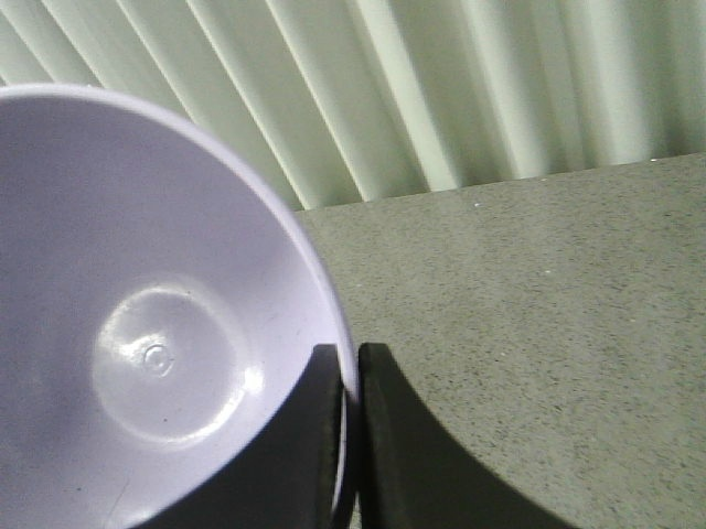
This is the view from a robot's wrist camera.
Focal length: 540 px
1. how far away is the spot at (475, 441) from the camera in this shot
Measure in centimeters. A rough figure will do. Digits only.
49
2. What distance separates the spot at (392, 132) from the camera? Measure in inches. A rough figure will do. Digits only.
33
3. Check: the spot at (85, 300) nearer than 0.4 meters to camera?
Yes
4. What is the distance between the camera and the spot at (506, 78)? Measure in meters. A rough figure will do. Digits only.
0.68
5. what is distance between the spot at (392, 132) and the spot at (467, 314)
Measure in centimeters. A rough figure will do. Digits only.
34
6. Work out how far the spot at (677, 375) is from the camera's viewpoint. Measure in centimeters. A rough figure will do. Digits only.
46
